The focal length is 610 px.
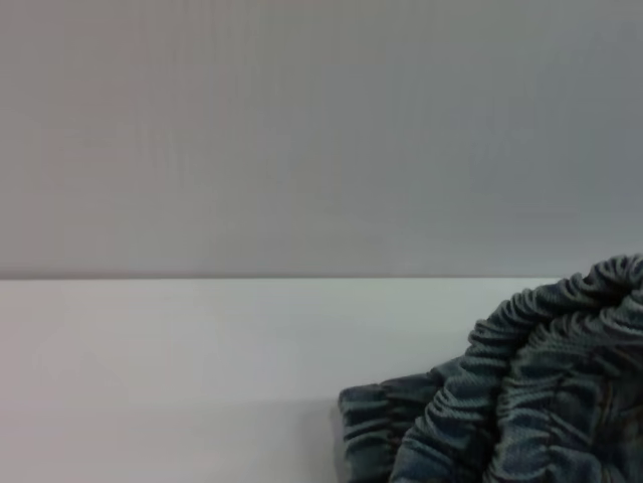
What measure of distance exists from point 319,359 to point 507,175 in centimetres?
12.4

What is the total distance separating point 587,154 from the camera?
28.5cm

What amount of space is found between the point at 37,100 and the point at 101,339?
106mm

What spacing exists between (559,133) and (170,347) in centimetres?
19.8

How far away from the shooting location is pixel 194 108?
0.857ft

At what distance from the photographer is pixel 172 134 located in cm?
26.9

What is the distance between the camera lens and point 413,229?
0.308 m

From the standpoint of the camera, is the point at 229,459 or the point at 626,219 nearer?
the point at 229,459

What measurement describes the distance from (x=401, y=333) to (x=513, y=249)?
81 mm

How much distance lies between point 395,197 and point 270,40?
96 millimetres

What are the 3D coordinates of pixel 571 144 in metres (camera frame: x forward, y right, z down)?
(0.281, 0.117, -0.045)

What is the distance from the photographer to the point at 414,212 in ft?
0.990

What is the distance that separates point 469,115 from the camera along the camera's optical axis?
0.883 ft

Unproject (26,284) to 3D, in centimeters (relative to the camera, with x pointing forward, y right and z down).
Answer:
(30.3, -14.1, 2.0)

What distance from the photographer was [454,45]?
0.249 m

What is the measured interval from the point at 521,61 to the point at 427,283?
116 millimetres

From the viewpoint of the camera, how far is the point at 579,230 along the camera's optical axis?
0.314m

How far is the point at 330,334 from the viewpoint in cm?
28.2

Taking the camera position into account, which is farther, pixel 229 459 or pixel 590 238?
pixel 590 238

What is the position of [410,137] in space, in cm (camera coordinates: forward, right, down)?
(27.4, 4.3, -4.8)

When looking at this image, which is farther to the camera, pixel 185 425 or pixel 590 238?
pixel 590 238
